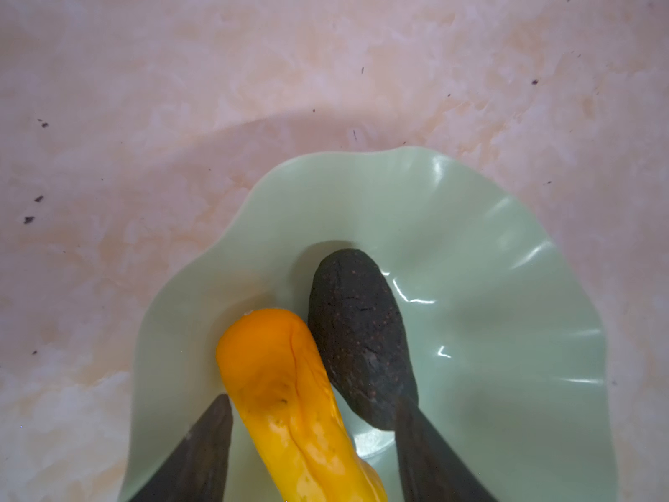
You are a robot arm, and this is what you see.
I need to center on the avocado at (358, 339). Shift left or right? Right
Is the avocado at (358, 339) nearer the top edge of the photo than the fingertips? Yep
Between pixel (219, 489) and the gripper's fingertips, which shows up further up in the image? The gripper's fingertips
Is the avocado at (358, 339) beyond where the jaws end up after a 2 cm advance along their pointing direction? Yep
